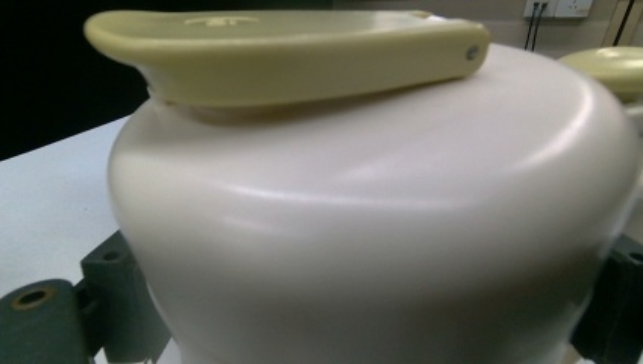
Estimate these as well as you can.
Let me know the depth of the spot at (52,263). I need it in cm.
19.2
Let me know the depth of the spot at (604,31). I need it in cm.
101.8
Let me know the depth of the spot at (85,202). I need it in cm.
24.3
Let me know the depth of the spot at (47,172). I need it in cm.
29.1
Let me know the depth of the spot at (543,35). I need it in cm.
109.5
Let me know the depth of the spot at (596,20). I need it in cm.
101.4
